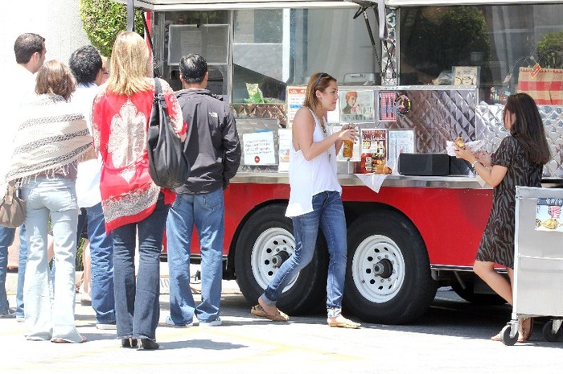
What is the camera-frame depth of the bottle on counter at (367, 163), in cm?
1630.5
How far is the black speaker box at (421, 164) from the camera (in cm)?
1560.9
